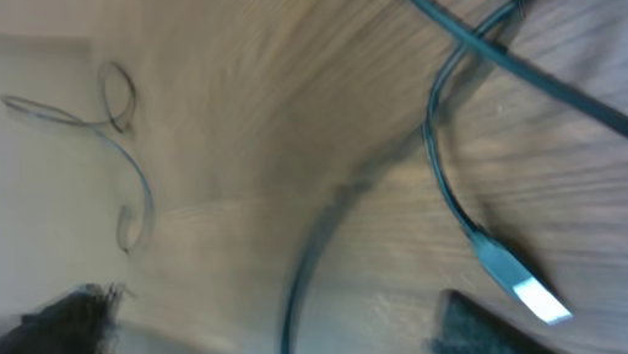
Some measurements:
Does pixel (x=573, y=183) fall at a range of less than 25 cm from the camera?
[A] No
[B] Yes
[B] Yes

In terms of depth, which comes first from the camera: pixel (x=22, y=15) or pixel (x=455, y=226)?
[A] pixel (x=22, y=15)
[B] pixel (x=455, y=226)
[B] pixel (x=455, y=226)

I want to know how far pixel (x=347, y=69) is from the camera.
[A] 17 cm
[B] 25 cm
[B] 25 cm

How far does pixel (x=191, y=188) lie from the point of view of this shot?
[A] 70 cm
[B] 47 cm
[B] 47 cm

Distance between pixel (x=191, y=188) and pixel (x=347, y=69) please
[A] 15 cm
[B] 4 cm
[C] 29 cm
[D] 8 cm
[C] 29 cm

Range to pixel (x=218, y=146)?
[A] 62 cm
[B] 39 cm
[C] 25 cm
[B] 39 cm

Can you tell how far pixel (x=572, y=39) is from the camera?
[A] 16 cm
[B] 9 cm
[A] 16 cm

